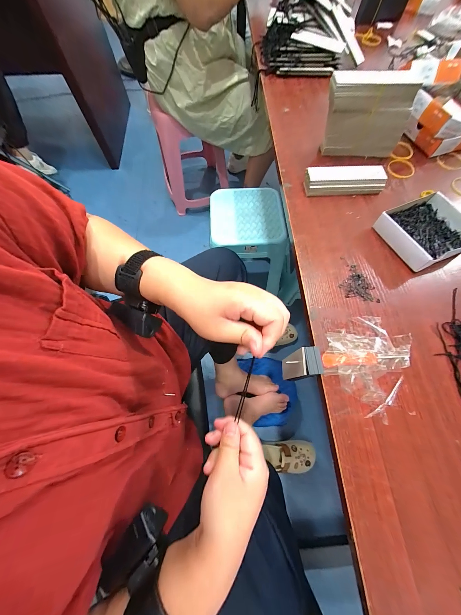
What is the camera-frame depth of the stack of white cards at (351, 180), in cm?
35.8
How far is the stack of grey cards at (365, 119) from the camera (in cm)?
35.7
